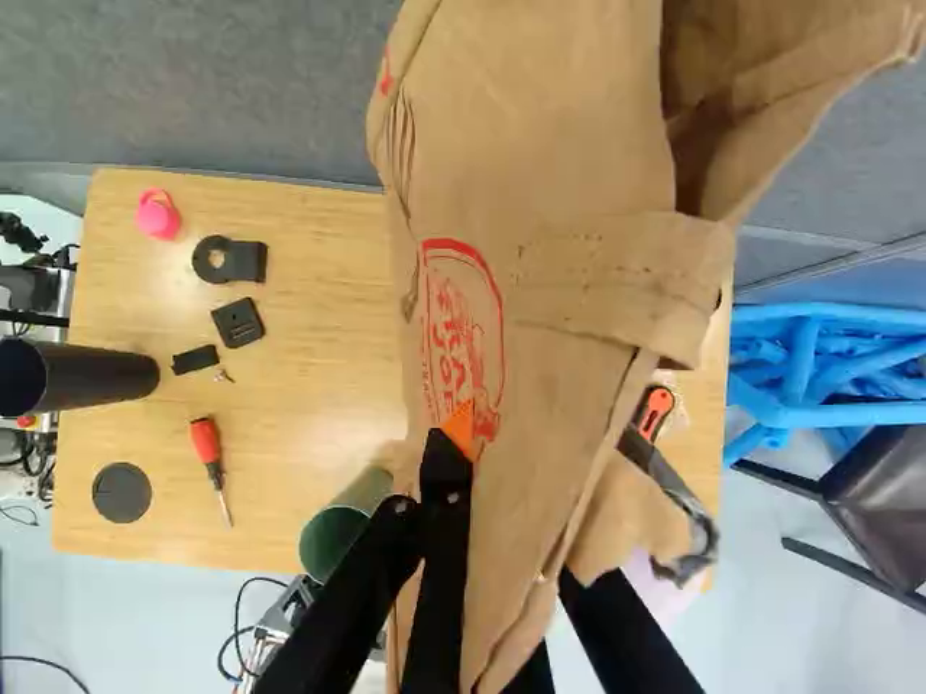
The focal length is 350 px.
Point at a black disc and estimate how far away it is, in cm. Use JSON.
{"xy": [120, 485], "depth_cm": 52.1}
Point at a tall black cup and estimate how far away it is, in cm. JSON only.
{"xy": [81, 369], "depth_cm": 40.3}
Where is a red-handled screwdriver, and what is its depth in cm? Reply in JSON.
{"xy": [204, 433], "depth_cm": 50.7}
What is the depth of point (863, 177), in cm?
45.7
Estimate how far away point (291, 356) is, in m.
0.542
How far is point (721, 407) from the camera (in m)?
0.572
